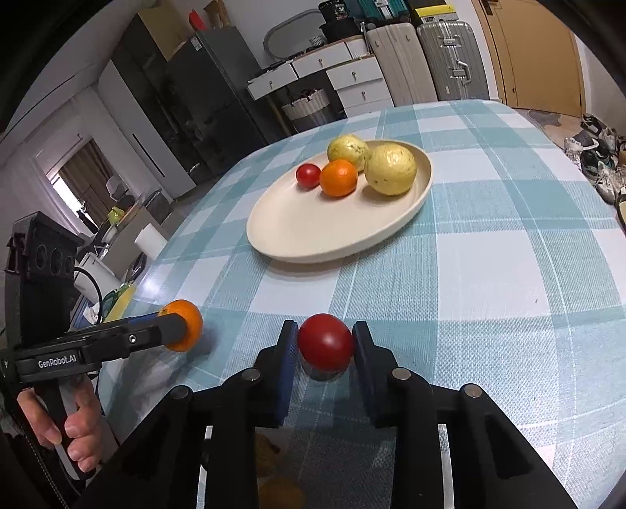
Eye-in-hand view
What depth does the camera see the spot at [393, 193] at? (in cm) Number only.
21.8
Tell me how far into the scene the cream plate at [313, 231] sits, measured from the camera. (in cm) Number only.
24.8
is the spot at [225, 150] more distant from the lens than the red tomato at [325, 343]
Yes
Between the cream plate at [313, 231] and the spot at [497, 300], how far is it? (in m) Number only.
0.184
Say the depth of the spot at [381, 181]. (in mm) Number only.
209
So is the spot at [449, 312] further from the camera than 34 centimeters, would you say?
No
